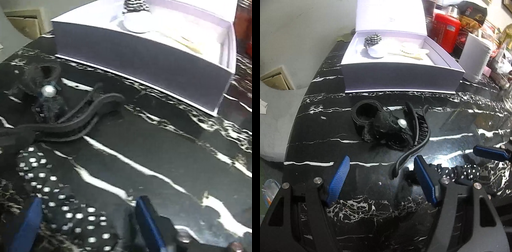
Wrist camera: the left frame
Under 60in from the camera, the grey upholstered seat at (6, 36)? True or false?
True.
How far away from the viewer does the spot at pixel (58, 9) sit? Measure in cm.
71.1cm or so.
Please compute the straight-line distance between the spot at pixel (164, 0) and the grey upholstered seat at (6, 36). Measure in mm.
Around 767mm, point to point.
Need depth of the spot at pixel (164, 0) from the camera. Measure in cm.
The spot at pixel (164, 0) sits about 32.1cm away.
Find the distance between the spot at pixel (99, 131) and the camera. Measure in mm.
Somewhere near 175mm.
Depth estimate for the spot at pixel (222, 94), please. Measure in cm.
That's 18.0cm.
